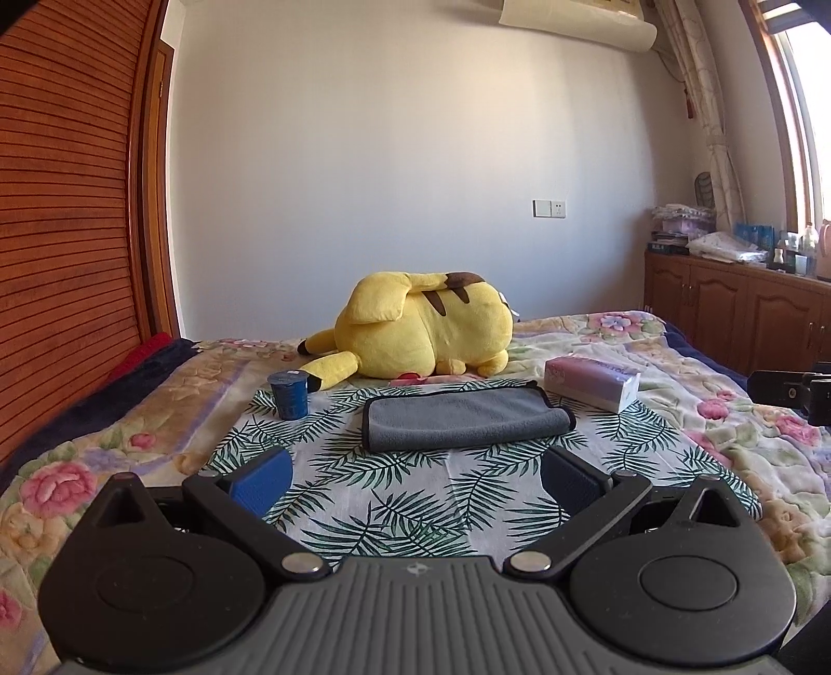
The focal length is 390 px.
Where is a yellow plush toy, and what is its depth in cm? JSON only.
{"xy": [425, 324], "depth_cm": 80.2}
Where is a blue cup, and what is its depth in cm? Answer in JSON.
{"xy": [290, 390], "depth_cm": 57.0}
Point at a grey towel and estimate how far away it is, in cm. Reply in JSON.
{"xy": [480, 418], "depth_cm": 55.1}
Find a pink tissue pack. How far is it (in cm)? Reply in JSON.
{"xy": [601, 385], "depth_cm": 57.0}
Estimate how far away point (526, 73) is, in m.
1.488
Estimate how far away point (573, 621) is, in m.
0.045
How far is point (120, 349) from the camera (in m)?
0.697
